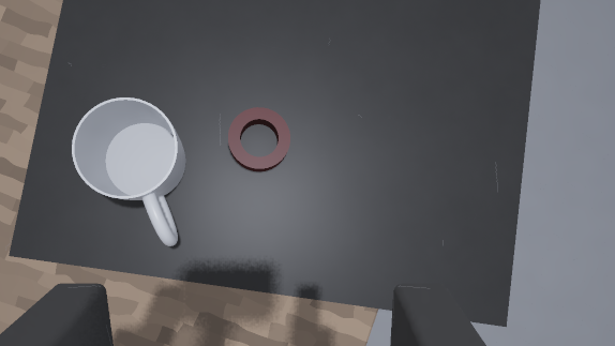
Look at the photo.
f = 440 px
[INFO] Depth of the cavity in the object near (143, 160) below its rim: 5.9 cm
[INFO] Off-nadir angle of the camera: 10°
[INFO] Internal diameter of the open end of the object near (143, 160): 6.9 cm
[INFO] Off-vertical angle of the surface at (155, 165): 90°
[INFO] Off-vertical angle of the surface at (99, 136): 3°
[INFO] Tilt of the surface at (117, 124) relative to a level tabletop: 86°
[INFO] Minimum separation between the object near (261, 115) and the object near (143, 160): 3.7 cm
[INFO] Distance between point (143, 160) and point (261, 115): 10.7 cm
